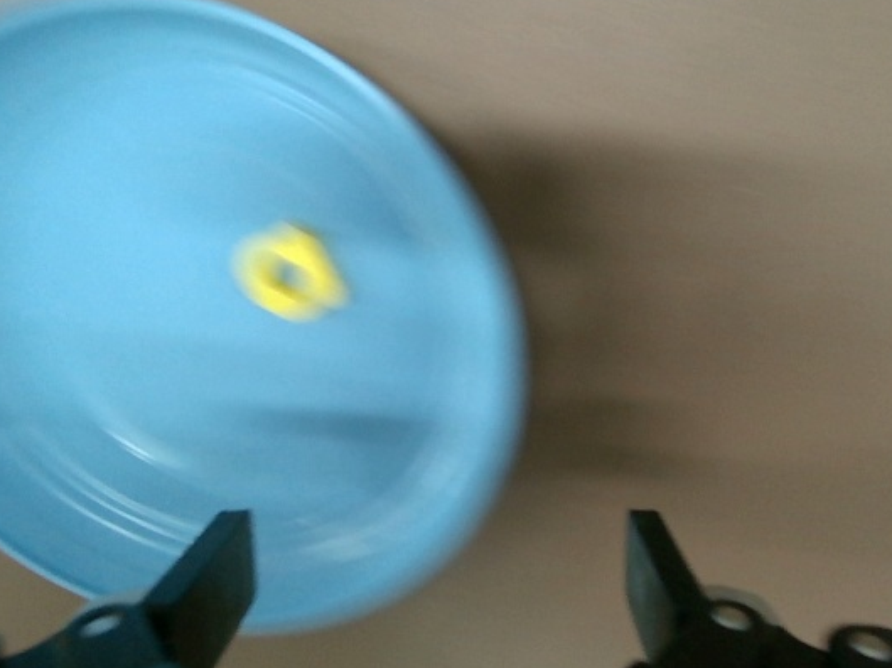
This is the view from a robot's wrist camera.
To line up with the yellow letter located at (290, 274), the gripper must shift left.
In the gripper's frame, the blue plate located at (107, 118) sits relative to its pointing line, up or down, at 4 inches up.
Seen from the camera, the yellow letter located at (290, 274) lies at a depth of 8 inches.
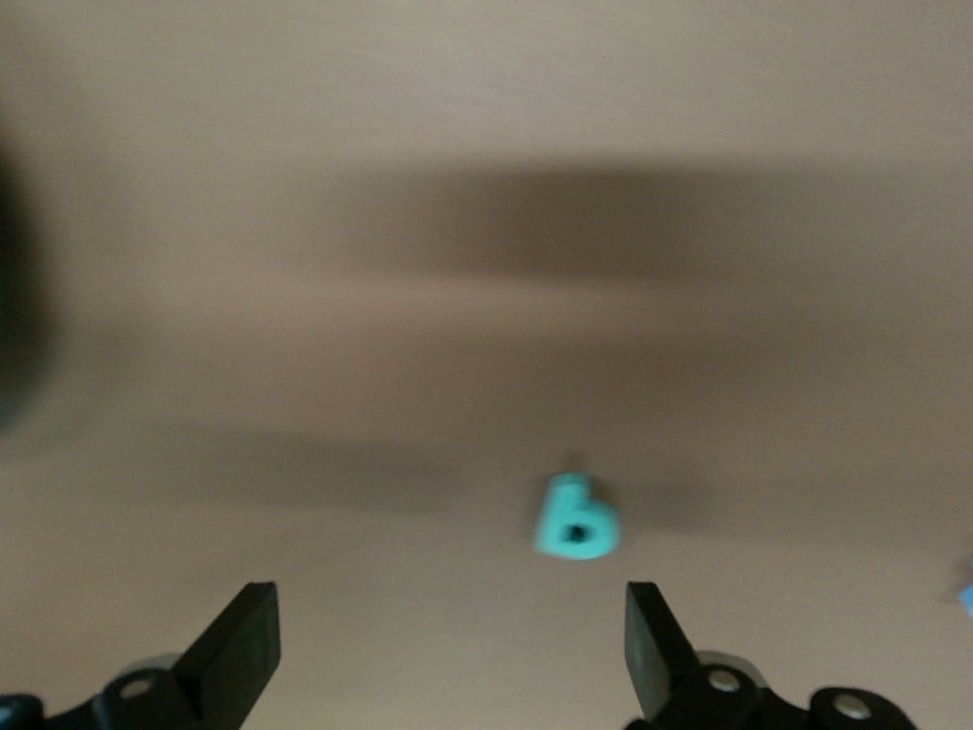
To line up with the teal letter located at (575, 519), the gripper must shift right.
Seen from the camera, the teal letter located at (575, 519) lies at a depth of 8 inches.
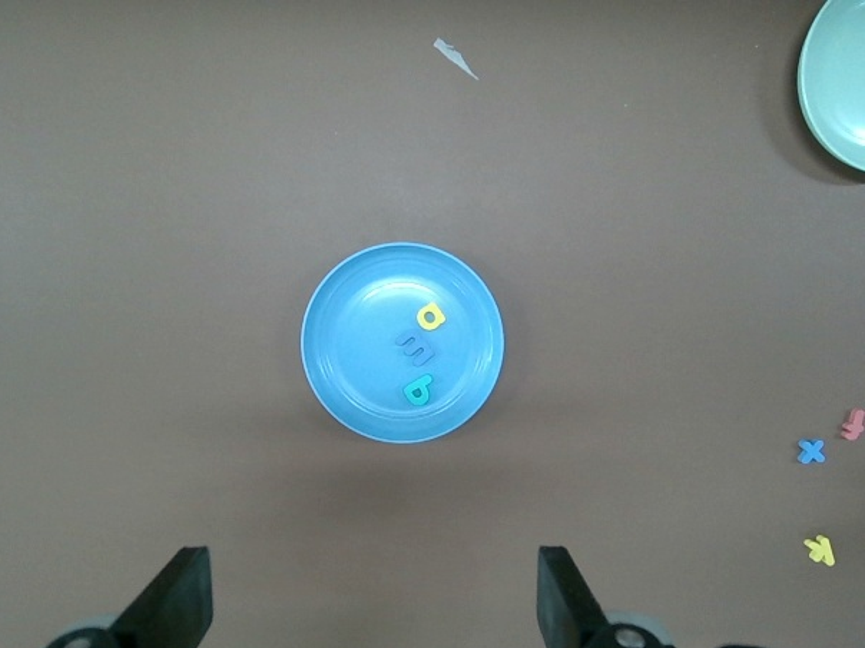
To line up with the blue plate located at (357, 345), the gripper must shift left.
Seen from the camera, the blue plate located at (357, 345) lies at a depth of 22 inches.
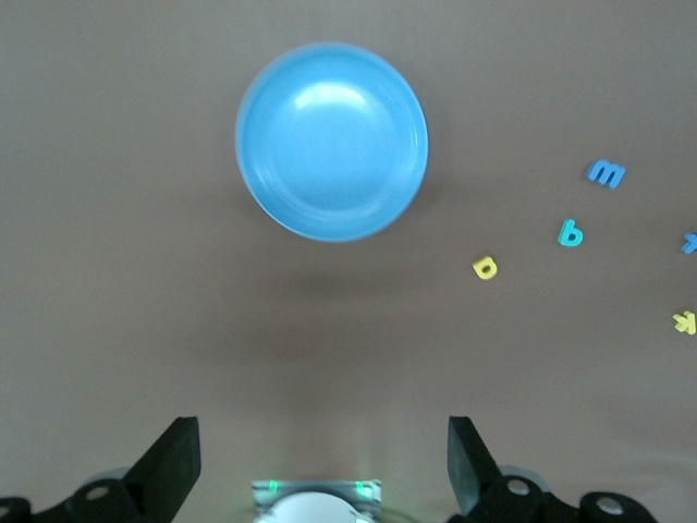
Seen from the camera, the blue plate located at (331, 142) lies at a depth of 18 inches.
